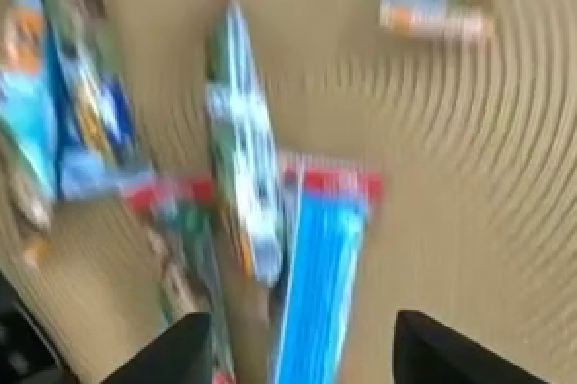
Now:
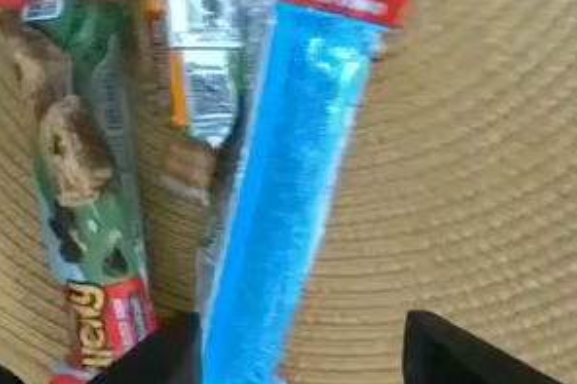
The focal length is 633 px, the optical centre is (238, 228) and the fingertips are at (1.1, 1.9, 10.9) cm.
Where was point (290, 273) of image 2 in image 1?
[326, 362]
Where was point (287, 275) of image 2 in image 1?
[325, 362]
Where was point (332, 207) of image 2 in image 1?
[350, 316]
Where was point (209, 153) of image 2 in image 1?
[267, 290]
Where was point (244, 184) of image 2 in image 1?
[291, 305]
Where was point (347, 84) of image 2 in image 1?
[351, 240]
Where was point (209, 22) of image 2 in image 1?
[262, 209]
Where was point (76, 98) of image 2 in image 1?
[186, 258]
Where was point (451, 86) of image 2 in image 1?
[419, 236]
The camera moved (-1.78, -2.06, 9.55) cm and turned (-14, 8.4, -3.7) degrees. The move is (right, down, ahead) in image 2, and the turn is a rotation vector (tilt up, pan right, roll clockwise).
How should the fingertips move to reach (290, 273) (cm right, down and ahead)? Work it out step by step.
Match in image 1: (326, 362)
Lens distortion: small
Corrected for the turn = (326, 362) rotated by (14, -8.4, 3.7) degrees = (228, 207)
Disparity in y = 207 - 273 = -66 px
Pixels from centre = 207 - 228 = -21 px
Depth = (focal length × move down - pixels from centre × move ahead) / disparity = (633 × (-2.06) - (-21) × 9.55) / (-66) = (-1303.98 - (-200.55)) / (-66) = -1103.43 / (-66) = 16.7 cm
Right of the camera = (x - centre x) × depth / focal length = (290 - 238) × 16.7 / 633 = 1.4 cm
Down from the camera = (y - centre y) × depth / focal length = (273 - 228) × 16.7 / 633 = 1.2 cm
Offset = (right, down, depth) - fingertips = (1.4, 1.2, 16.7) - (1.1, 1.9, 10.9) = (0.3, -0.7, 5.8) cm
Between the fingers? no
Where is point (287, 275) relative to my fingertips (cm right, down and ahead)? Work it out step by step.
Match in image 1: (325, 362)
Lens distortion: small
Corrected for the turn = (325, 362) rotated by (14, -8.4, 3.7) degrees = (227, 207)
Disparity in y = 207 - 275 = -68 px
Pixels from centre = 207 - 228 = -21 px
Depth = (focal length × move down - pixels from centre × move ahead) / disparity = (633 × (-2.06) - (-21) × 9.55) / (-68) = (-1303.98 - (-200.55)) / (-68) = -1103.43 / (-68) = 16.2 cm
Right of the camera = (x - centre x) × depth / focal length = (287 - 238) × 16.2 / 633 = 1.3 cm
Down from the camera = (y - centre y) × depth / focal length = (275 - 228) × 16.2 / 633 = 1.2 cm
Offset = (right, down, depth) - fingertips = (1.3, 1.2, 16.2) - (1.1, 1.9, 10.9) = (0.2, -0.7, 5.3) cm
Between the fingers? no
